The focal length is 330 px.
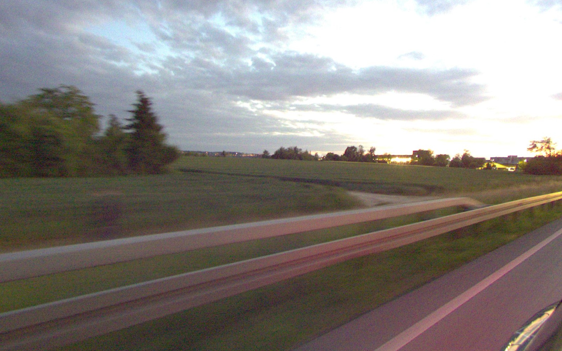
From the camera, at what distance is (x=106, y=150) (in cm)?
3288

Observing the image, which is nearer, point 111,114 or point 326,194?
point 326,194

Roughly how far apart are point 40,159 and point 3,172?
9.30ft

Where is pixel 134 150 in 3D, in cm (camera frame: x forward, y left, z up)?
(3475, 1594, 265)

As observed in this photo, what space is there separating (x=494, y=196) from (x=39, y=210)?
57.7 ft

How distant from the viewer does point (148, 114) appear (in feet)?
120

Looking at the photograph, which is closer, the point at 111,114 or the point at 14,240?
the point at 14,240

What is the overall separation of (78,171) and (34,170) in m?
3.51

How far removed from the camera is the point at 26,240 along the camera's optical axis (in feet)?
28.7

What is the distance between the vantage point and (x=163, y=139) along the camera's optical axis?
3679 cm

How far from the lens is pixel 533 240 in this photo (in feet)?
24.8

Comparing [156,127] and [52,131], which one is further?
[156,127]

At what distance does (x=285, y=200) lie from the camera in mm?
16472

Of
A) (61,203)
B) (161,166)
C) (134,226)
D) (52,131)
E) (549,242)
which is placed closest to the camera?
(549,242)

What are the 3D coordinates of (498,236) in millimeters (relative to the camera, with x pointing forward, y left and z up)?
(8011, -5080, -1383)

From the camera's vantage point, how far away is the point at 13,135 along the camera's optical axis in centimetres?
2640

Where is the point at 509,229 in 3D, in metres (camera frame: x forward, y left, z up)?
(8.94, -5.95, -1.36)

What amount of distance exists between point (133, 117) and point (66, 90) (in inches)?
594

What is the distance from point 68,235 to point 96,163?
25393 millimetres

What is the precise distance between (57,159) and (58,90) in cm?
2041

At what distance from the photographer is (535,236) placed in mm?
7944

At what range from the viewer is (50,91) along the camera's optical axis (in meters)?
44.4

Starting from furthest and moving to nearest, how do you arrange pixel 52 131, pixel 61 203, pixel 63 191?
pixel 52 131, pixel 63 191, pixel 61 203
